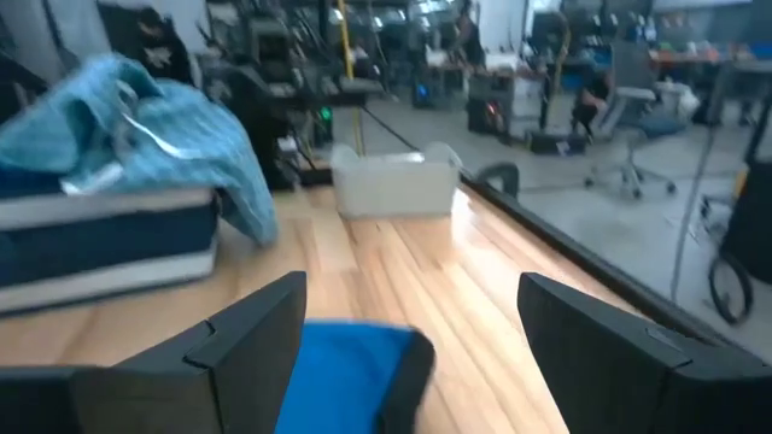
Q1. lateral delta fingertips to the blue cloth at x=50, y=145
(a) 28 centimetres left
(b) 28 centimetres right
A1. a

Q2. How far forward must the end effector still travel before its fingertips come level with the blue cloth at x=50, y=145?
(a) 22 centimetres
(b) 12 centimetres
A2. a

